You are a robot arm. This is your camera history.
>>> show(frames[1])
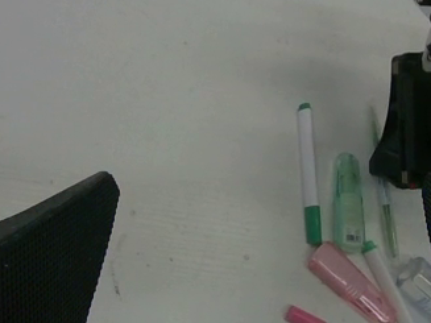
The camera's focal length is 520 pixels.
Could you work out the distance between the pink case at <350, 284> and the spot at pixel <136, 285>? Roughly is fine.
The distance is about 16 cm.
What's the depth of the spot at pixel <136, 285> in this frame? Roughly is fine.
Somewhere near 38 cm.
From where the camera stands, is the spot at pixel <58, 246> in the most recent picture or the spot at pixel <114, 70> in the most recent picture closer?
Looks like the spot at pixel <58, 246> in the most recent picture.
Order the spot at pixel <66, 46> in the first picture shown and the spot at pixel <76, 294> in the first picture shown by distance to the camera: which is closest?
The spot at pixel <76, 294> in the first picture shown.
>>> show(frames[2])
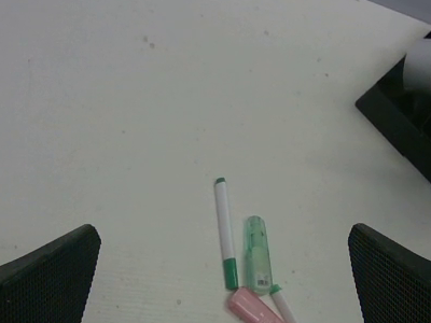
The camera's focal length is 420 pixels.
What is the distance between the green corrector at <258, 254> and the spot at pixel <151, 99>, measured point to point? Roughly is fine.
About 21 cm.
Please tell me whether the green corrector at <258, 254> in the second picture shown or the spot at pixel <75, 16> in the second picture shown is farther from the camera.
It's the spot at pixel <75, 16> in the second picture shown.
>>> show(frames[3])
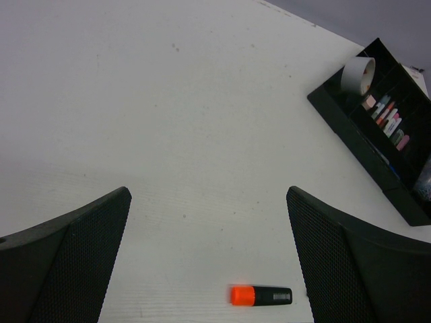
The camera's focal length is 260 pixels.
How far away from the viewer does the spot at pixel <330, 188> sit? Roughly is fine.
Roughly 53 cm from the viewpoint.
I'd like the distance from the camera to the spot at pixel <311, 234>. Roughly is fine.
Roughly 11 cm from the viewpoint.
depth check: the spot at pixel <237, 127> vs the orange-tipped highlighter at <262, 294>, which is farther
The farther one is the spot at pixel <237, 127>.
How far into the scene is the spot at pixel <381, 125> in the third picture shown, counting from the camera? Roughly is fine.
It's 65 cm away.
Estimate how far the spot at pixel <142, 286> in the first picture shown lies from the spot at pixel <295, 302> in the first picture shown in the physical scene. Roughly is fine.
About 11 cm apart.
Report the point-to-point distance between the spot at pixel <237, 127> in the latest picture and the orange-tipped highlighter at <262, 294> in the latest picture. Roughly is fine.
It comes to 29 cm.
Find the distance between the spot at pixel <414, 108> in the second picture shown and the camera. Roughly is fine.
I'd estimate 64 cm.
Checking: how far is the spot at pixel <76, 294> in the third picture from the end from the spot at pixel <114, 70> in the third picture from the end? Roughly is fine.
approx 31 cm
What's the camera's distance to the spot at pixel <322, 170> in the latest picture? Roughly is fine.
Roughly 54 cm from the viewpoint.
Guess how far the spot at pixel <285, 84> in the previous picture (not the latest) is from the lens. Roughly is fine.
The depth is 58 cm.
